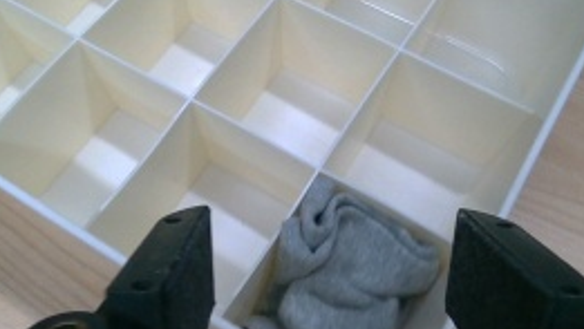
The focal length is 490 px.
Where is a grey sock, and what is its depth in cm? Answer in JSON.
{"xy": [345, 285], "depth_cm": 17.7}
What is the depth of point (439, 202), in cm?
22.1
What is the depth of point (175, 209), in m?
0.221
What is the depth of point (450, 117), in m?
0.210
